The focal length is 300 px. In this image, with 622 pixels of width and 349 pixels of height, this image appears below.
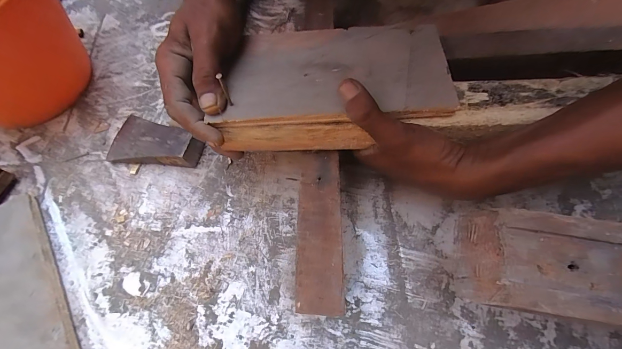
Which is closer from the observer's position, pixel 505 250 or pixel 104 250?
pixel 505 250

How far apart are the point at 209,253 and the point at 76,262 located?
14.2cm

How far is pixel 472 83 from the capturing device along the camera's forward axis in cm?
26.8

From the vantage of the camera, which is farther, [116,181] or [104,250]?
[116,181]

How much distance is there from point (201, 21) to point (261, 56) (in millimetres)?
56

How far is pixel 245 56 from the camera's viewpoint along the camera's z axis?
27.2 centimetres

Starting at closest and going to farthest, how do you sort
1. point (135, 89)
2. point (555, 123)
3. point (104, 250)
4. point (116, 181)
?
point (555, 123), point (104, 250), point (116, 181), point (135, 89)

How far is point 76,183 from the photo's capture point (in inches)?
14.08

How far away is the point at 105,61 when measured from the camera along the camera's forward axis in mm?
436

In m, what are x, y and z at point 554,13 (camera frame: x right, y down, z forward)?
(0.294, -0.195, 0.362)

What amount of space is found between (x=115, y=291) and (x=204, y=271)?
9.0 cm

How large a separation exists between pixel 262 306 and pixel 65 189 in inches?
10.69

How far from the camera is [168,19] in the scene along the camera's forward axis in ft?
1.54

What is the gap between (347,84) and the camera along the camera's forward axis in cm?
22.7

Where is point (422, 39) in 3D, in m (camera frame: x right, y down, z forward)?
(0.103, -0.124, 0.277)

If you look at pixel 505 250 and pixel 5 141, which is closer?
pixel 505 250

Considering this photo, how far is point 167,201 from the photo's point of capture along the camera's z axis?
0.35 metres

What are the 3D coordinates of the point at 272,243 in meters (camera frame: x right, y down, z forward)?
(-0.041, 0.073, 0.322)

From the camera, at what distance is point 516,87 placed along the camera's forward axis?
263 millimetres

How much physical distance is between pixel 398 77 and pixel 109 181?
1.125 feet

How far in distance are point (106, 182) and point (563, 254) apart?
0.45 metres

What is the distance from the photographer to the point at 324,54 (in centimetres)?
27.0

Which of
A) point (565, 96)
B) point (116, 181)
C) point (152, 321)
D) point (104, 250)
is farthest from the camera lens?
point (116, 181)
